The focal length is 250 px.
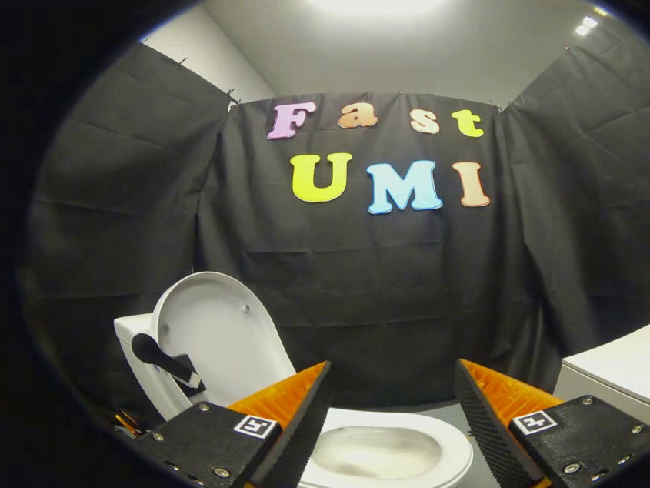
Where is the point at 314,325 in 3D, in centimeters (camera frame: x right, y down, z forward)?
(-6.6, 42.4, 112.1)

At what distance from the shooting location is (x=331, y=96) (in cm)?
148.5

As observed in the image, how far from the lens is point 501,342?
0.954m

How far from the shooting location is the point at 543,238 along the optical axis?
0.817 metres

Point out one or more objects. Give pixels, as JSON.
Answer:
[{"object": "toilet lid", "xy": [222, 341]}]

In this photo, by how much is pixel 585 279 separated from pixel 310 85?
10.807 ft

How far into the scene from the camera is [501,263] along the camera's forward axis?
3.465ft

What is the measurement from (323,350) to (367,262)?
0.522 meters

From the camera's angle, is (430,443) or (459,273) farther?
(459,273)

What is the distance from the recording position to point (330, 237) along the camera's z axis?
122.2 cm

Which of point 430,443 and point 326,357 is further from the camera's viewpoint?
point 326,357

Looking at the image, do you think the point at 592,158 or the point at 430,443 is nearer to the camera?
the point at 430,443

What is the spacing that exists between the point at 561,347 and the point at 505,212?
863 millimetres

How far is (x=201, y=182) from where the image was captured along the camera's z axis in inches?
48.76

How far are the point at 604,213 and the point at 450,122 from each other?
1.182 metres

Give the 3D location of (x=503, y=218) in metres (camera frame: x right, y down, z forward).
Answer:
(0.935, -0.174, 1.099)

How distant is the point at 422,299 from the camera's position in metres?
1.092

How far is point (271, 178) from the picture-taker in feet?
4.275
